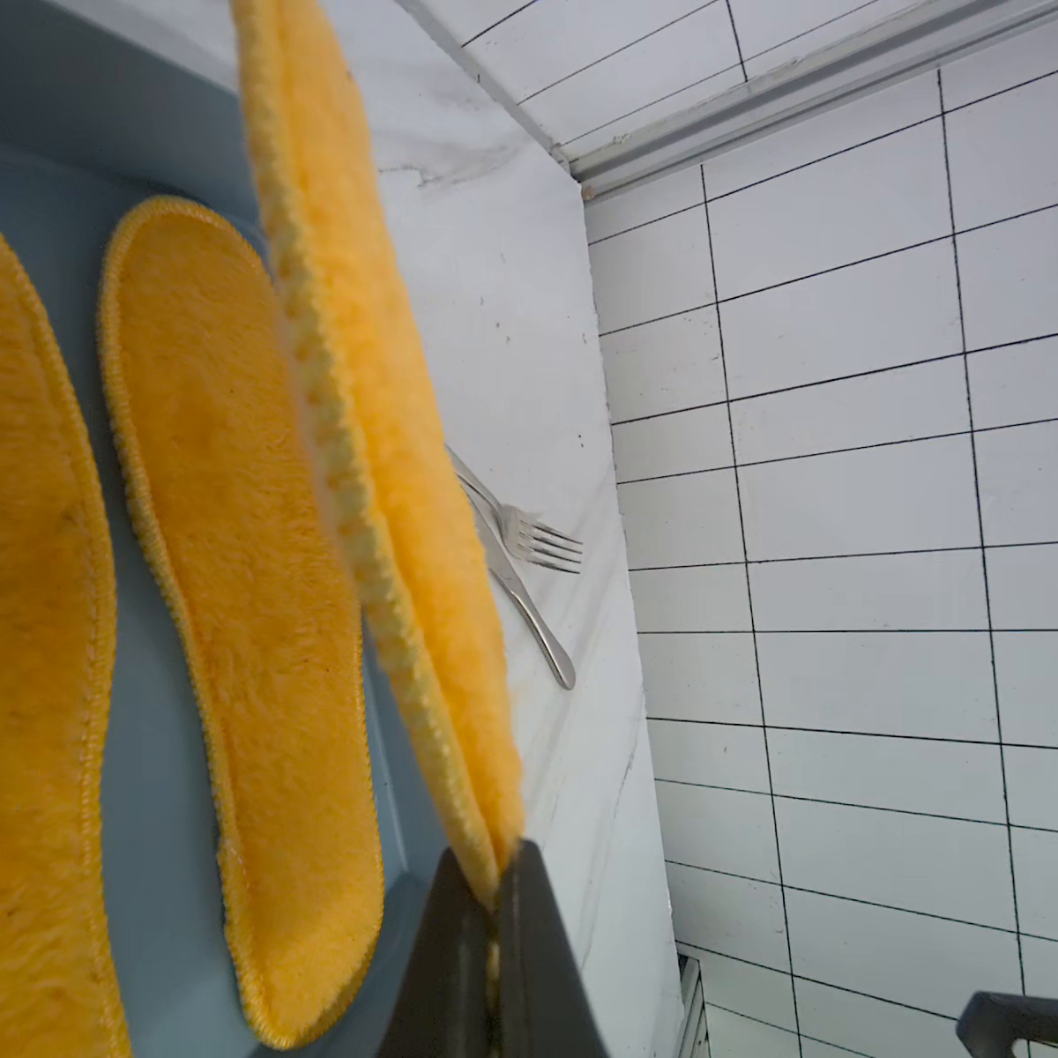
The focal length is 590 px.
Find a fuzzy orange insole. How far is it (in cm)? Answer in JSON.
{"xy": [243, 556], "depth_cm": 16.8}
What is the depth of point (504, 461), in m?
0.35
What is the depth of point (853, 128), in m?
0.47
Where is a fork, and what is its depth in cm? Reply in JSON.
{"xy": [532, 538], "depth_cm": 36.3}
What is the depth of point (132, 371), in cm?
14.8
